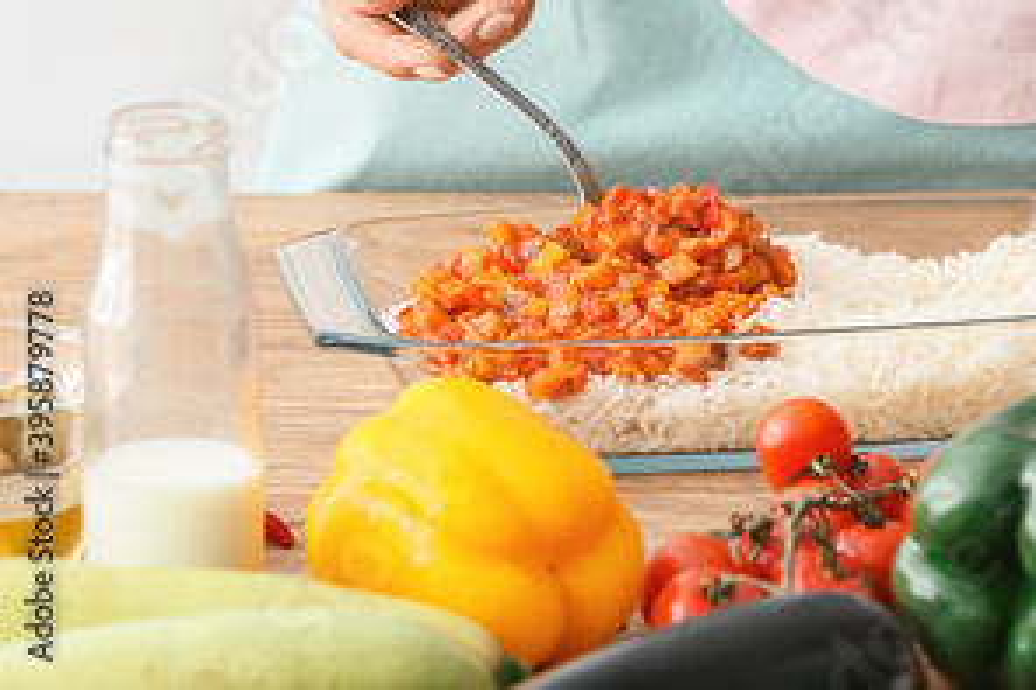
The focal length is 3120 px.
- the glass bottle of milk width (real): 2.1 inches
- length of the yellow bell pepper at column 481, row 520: 4.3 inches
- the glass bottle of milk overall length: 5.7 inches
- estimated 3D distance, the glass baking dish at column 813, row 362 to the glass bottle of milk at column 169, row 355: 10.9 inches
